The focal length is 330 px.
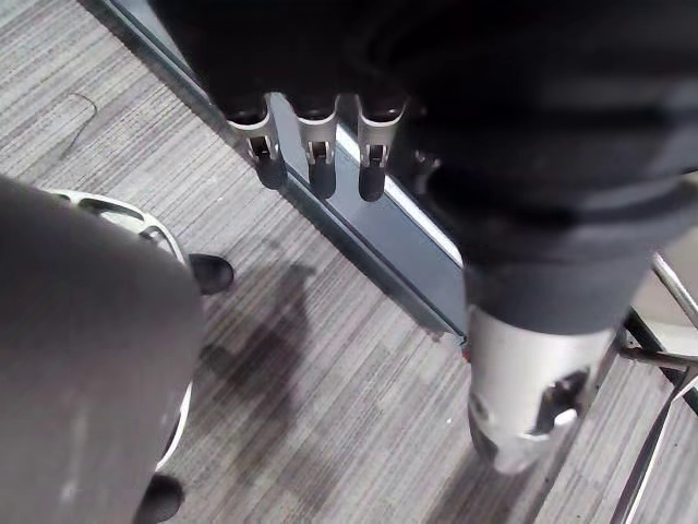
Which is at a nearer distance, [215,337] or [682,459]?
[215,337]

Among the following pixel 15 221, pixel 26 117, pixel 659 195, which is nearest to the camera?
pixel 659 195

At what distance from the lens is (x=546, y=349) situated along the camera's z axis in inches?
3.39

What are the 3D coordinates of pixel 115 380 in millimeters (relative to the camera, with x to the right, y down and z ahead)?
(-84, 37, 114)

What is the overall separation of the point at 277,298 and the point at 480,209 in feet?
1.76

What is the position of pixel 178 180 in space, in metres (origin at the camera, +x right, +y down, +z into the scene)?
(-0.298, -0.150, 0.547)

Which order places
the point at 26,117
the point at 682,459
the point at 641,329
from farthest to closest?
1. the point at 682,459
2. the point at 641,329
3. the point at 26,117

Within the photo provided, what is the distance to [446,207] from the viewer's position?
77 millimetres

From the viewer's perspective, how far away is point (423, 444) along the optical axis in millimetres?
624

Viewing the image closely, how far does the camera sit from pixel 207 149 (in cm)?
56.4

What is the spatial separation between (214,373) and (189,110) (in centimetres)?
44.1

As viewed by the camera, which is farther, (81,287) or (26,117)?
(26,117)

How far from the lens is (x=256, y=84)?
8.3cm

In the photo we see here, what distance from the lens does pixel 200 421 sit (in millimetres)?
528

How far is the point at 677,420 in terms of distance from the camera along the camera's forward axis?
0.80m

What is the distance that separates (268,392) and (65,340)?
1.640ft

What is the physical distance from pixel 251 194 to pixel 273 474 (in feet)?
1.56

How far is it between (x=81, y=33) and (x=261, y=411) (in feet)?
2.22

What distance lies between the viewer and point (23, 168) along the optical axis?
1.603ft

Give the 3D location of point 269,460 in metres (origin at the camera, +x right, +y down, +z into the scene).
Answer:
(-0.148, 0.314, 0.552)

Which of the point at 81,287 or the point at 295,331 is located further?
the point at 295,331

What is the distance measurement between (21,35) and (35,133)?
0.16 meters

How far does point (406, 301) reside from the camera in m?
0.64
